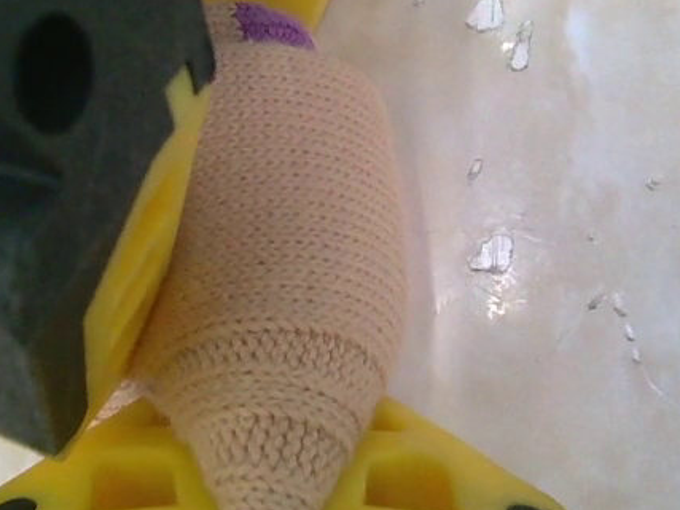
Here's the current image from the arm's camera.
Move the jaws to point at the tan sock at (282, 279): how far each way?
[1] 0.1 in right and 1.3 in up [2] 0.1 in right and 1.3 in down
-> [1]
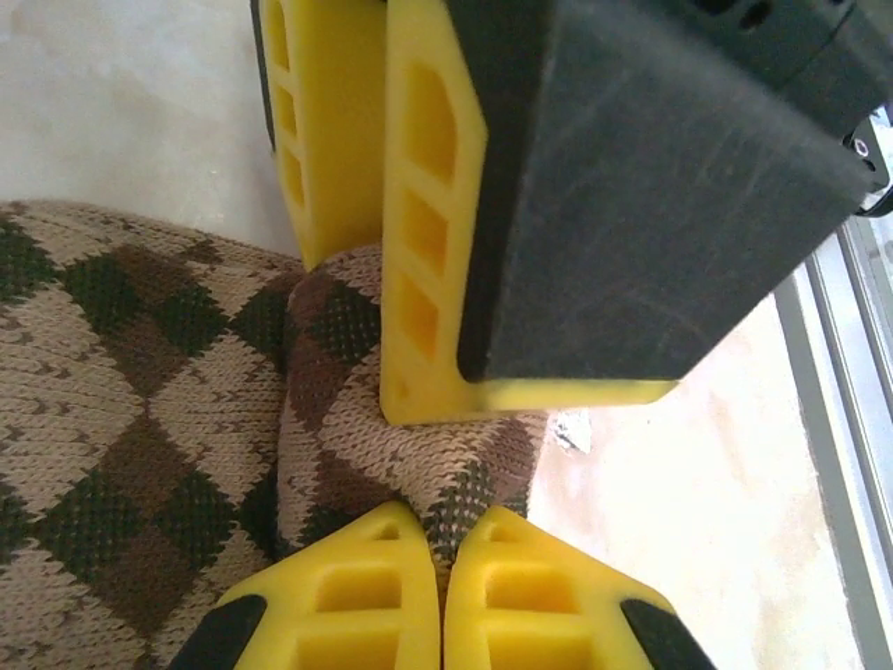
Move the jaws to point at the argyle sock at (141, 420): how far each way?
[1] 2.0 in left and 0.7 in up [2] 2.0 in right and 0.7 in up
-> [1]
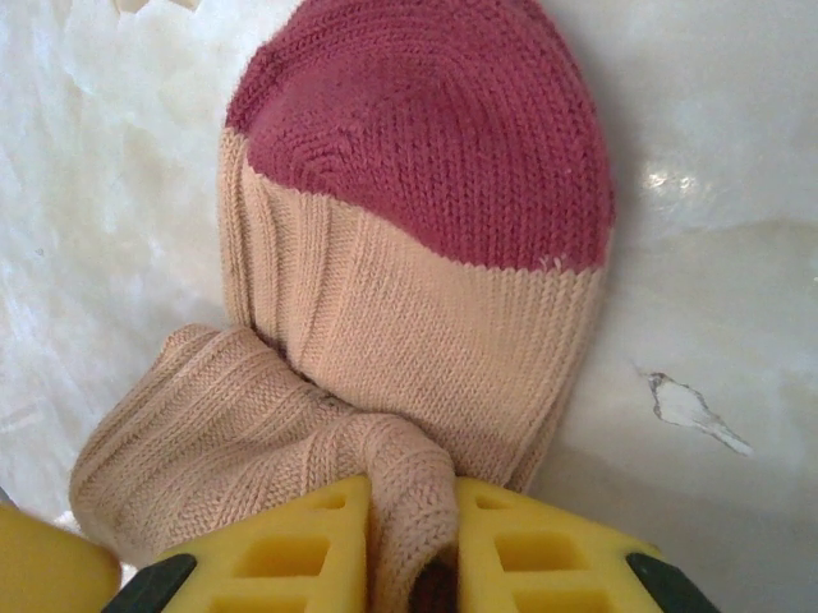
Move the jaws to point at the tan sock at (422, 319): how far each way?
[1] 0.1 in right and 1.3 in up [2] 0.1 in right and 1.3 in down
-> [1]
